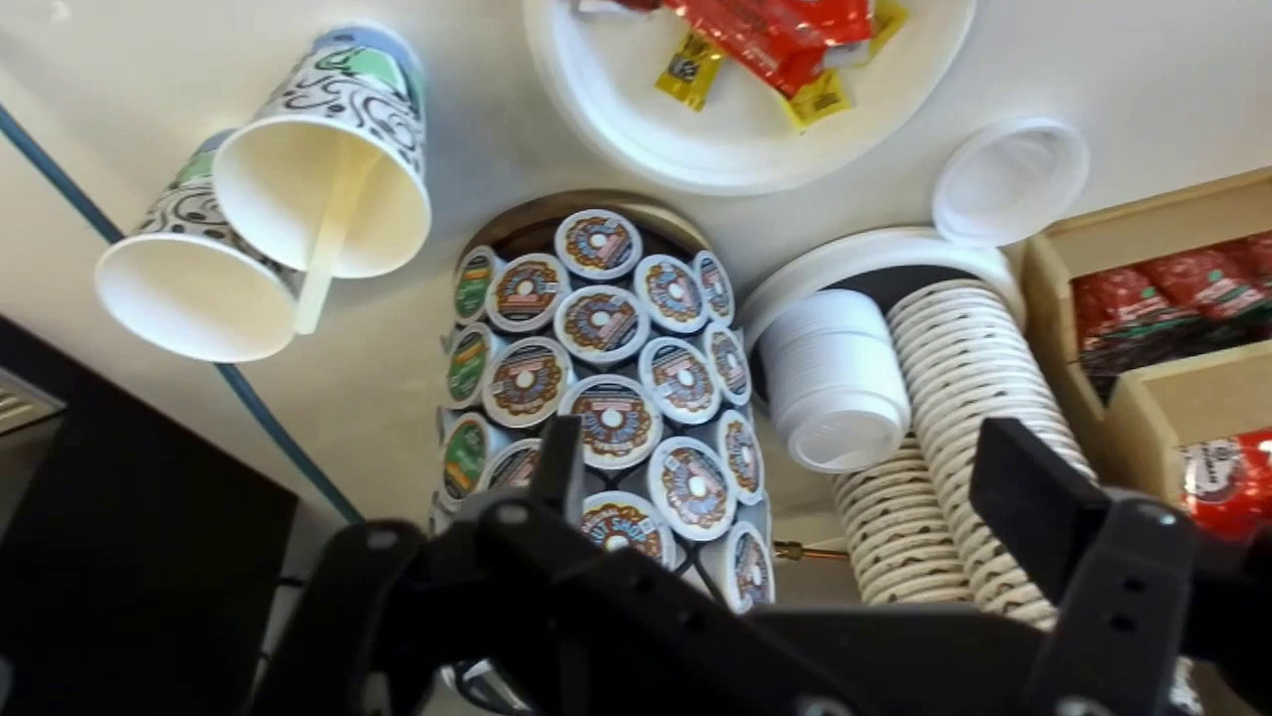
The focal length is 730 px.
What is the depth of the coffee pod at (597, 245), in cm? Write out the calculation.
True size ≈ 5.1 cm
Endpoints: (554, 245), (641, 245)
Apparent size = 641 − 554 = 87 px
Depth = focal length × true size / apparent size = 730 × 5.1 / 87 = 42.8 cm
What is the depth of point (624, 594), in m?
0.089
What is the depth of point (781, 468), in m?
0.680
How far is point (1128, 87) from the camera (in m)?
0.429
